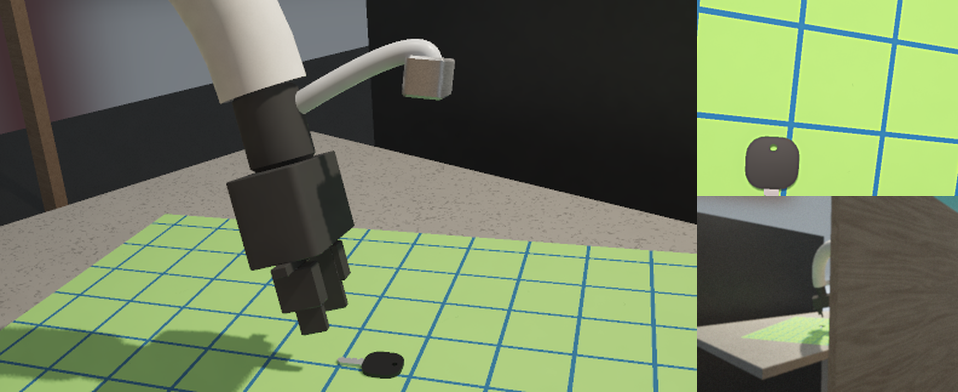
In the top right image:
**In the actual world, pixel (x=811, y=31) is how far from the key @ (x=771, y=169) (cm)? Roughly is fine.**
8 centimeters

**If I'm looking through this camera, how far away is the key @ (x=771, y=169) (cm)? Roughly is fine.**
18 centimeters

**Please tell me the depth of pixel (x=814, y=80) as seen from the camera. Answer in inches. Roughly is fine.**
7 inches

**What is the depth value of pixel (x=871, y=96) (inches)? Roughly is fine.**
8 inches

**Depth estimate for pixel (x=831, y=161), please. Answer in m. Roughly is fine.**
0.19 meters

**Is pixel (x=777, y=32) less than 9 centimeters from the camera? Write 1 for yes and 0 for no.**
0

